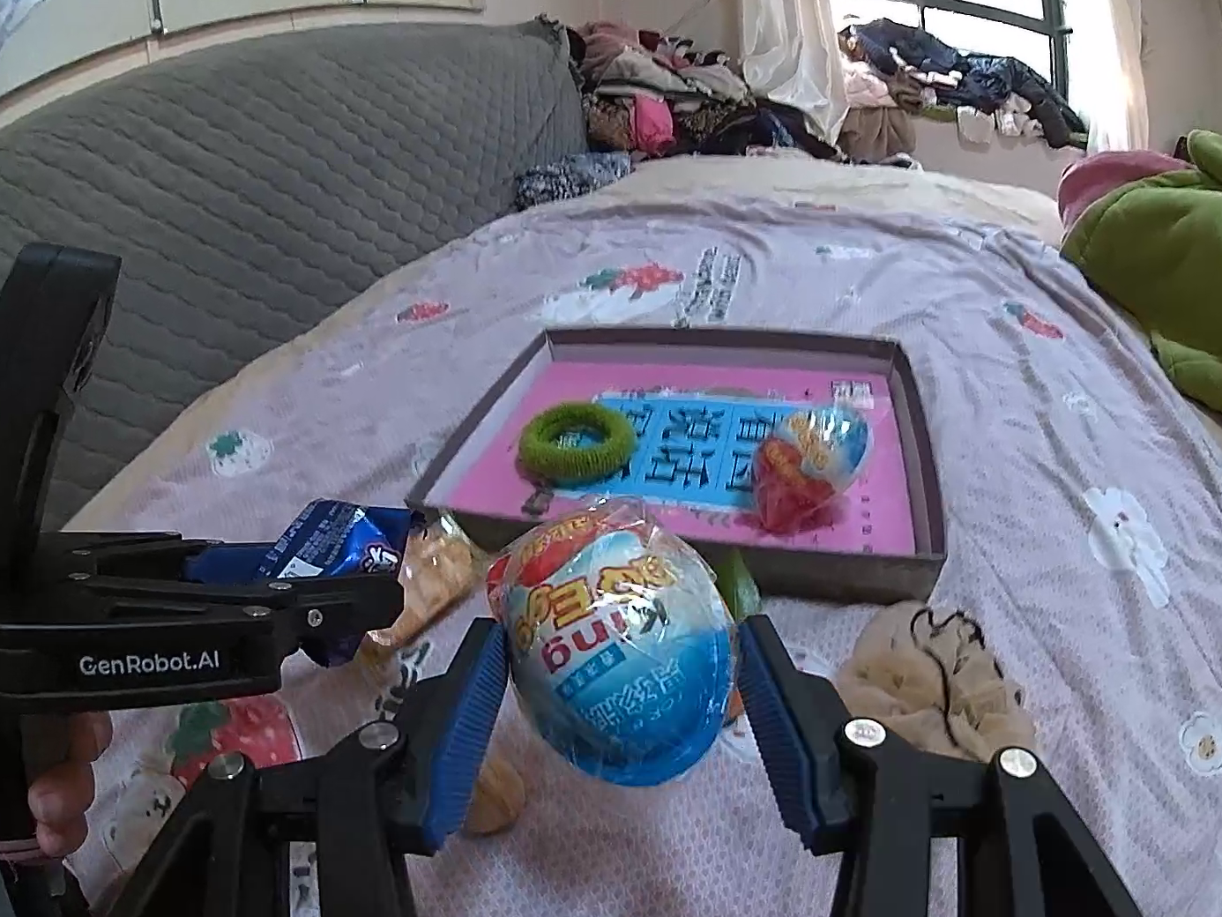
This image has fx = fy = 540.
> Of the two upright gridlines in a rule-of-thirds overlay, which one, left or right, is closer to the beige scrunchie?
right
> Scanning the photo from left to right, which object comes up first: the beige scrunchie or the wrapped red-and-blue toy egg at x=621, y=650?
the wrapped red-and-blue toy egg
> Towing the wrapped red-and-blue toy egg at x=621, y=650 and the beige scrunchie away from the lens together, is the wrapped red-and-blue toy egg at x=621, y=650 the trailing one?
yes
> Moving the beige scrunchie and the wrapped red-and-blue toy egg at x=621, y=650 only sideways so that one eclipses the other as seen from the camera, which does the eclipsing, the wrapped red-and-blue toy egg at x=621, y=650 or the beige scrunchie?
the wrapped red-and-blue toy egg
